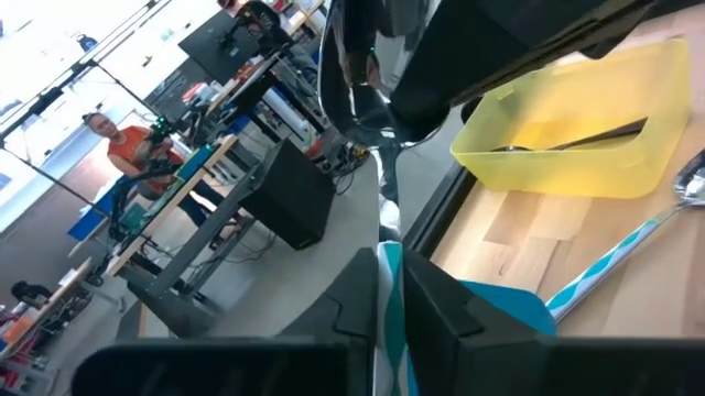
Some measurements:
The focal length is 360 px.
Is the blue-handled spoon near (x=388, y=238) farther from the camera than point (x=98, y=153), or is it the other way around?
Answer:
point (x=98, y=153)
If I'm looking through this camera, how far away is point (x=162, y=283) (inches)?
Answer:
about 101.9 in
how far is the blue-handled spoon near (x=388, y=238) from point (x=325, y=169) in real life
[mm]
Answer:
about 3047 mm
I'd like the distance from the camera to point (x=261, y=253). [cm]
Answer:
about 292.4 cm
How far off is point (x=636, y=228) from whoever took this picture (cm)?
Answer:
about 27.5 cm
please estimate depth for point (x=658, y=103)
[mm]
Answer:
about 271 mm
